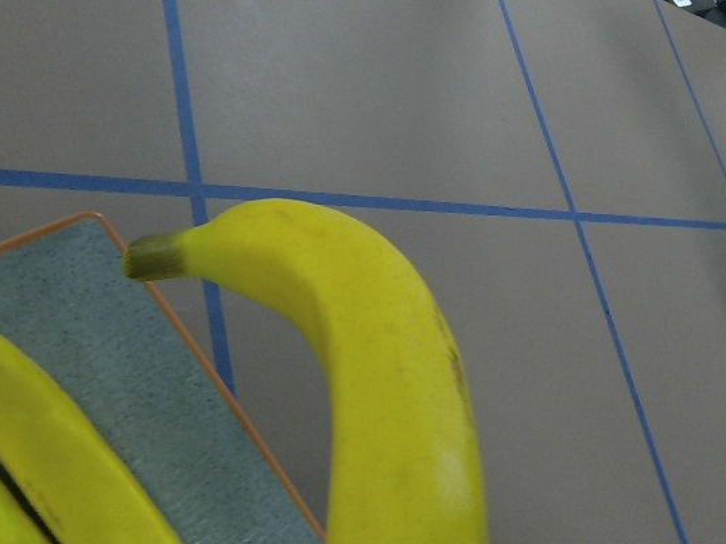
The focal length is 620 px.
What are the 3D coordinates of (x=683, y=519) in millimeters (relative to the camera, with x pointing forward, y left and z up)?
(574, -291, -225)

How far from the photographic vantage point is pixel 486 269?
1.778 feet

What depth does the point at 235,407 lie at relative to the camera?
1.035ft

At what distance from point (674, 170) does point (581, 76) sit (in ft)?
0.593

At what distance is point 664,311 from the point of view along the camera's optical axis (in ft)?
2.221

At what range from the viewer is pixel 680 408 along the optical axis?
2.073 ft

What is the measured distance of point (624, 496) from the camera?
0.539 m

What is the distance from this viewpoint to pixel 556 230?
0.618 metres

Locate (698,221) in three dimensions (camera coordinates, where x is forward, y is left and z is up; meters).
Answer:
(0.795, -0.426, 0.064)

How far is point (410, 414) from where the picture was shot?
0.107m

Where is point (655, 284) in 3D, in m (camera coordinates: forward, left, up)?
(0.686, -0.319, -0.014)

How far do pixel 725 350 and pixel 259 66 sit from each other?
60.7 centimetres

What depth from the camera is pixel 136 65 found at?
41.6 centimetres

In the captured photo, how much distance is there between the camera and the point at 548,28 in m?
0.749

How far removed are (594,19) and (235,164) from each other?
62.0 centimetres

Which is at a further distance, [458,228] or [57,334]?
[458,228]

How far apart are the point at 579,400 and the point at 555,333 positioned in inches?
2.41

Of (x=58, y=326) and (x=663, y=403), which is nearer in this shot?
(x=58, y=326)

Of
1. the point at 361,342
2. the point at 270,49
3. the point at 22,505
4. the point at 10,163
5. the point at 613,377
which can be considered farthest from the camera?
the point at 613,377

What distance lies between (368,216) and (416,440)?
0.388m

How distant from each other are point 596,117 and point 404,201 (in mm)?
354

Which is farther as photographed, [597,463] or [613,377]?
[613,377]

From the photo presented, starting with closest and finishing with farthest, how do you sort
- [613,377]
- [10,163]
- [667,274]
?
[10,163] → [613,377] → [667,274]
